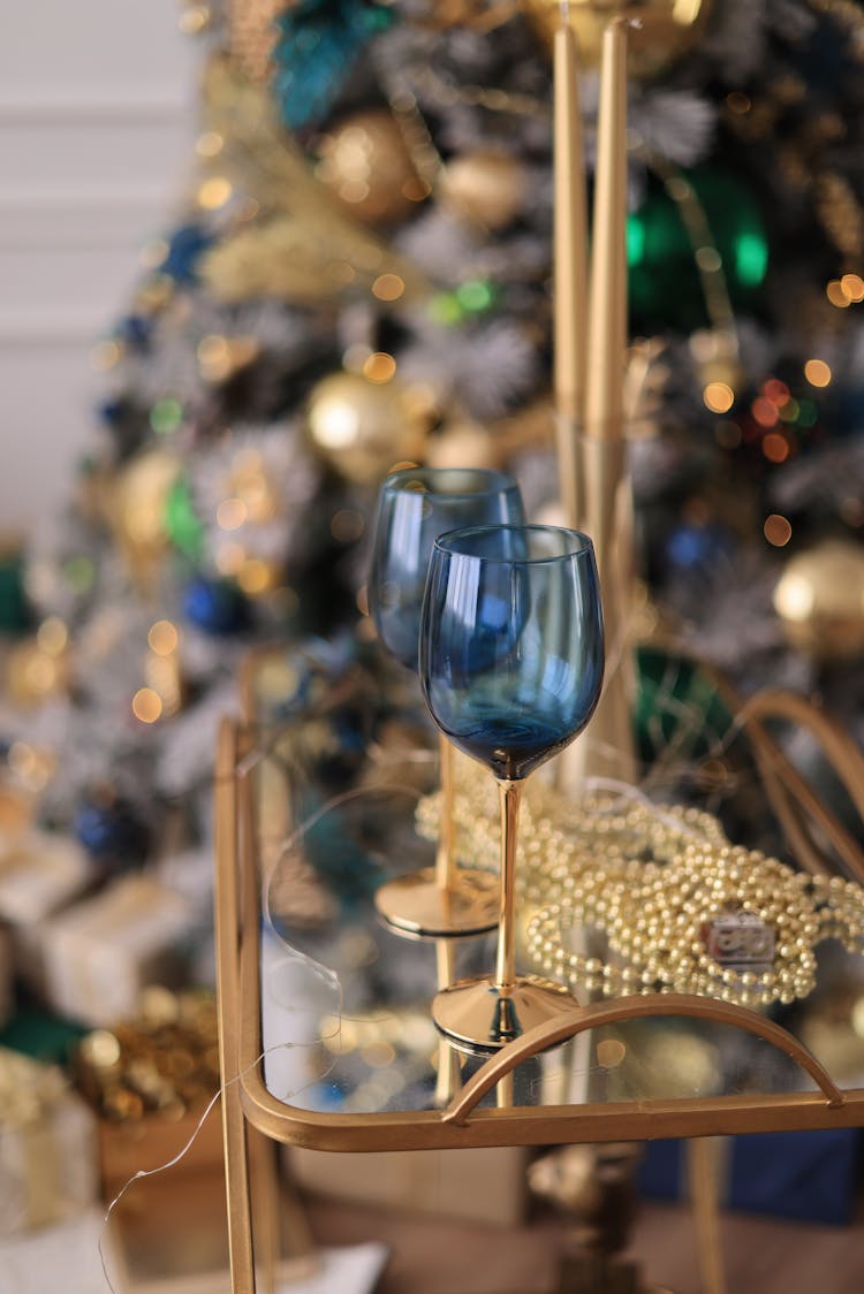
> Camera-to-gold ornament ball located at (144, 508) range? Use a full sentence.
Looking through the camera, the gold ornament ball located at (144, 508) is about 5.5ft away.
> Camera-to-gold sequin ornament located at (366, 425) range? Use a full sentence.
Looking through the camera, the gold sequin ornament located at (366, 425) is about 5.0ft away.
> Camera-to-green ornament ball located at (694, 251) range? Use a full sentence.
Looking through the camera, the green ornament ball located at (694, 251) is about 4.9ft away.
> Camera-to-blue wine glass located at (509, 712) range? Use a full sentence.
Looking through the camera, the blue wine glass located at (509, 712) is about 3.2ft away.
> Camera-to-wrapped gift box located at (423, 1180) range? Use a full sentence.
Looking through the camera, the wrapped gift box located at (423, 1180) is about 5.0ft away.
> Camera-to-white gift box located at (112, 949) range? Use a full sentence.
Looking through the camera, the white gift box located at (112, 949) is about 5.4ft away.
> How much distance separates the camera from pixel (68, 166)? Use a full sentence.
The estimated depth of pixel (68, 166) from the camera is 7.2ft.
